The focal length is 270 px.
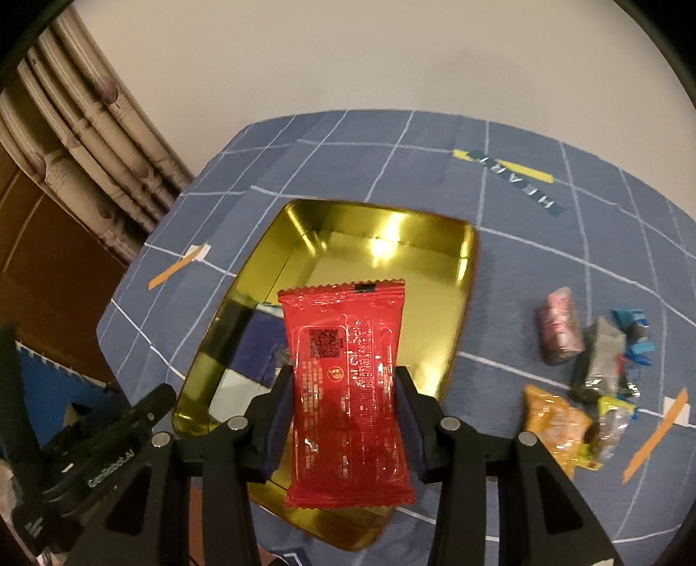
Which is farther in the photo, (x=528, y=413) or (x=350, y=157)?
(x=350, y=157)

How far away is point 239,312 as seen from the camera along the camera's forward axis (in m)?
0.22

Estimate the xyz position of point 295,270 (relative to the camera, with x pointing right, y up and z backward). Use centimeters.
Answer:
(-4.7, 3.0, -25.8)

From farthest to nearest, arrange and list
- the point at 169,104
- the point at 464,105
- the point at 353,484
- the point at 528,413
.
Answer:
the point at 169,104 > the point at 464,105 > the point at 528,413 > the point at 353,484

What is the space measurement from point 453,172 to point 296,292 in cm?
25.3

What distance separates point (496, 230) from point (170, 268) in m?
0.42

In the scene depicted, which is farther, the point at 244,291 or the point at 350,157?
the point at 350,157

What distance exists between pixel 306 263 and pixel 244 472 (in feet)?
0.70

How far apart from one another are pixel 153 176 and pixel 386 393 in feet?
3.49

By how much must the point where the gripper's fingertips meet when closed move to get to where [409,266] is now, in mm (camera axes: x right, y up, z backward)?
(57, 67, -100)

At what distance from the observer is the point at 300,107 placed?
1.444 feet

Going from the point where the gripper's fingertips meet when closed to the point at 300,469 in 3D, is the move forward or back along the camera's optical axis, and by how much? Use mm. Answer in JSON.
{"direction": "back", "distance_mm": 32}

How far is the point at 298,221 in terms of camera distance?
0.840ft

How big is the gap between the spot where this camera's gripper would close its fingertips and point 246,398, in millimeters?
109

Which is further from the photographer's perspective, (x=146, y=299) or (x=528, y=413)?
(x=146, y=299)

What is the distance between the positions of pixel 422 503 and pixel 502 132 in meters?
0.46

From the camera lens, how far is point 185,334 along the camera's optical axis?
0.26 m

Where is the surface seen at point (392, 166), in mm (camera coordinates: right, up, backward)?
(61, 168, -300)

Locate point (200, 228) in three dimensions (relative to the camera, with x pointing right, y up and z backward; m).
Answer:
(-0.216, 0.110, -0.353)

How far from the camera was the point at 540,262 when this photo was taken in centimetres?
19.5

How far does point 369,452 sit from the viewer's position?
0.10 meters

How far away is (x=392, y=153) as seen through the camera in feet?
1.03

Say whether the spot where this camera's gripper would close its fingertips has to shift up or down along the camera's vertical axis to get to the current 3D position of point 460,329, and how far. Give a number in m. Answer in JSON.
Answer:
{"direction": "up", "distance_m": 0.019}

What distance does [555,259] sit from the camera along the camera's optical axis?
0.19 meters

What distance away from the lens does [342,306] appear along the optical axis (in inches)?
5.01

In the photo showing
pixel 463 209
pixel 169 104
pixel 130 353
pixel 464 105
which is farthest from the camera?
pixel 169 104

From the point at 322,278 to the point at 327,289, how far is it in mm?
114
